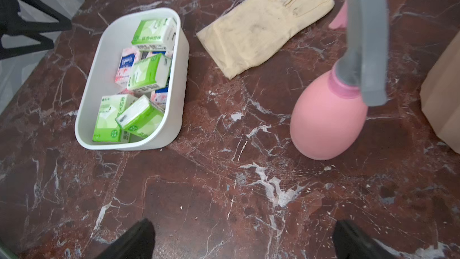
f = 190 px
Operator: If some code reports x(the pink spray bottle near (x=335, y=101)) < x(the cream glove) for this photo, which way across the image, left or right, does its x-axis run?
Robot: left
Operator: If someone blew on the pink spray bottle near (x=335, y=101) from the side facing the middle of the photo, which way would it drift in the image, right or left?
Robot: right
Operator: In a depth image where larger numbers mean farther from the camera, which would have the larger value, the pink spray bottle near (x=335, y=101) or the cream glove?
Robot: the cream glove
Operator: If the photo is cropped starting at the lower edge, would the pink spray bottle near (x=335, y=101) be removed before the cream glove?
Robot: yes
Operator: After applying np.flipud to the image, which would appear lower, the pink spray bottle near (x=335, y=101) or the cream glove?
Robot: the cream glove
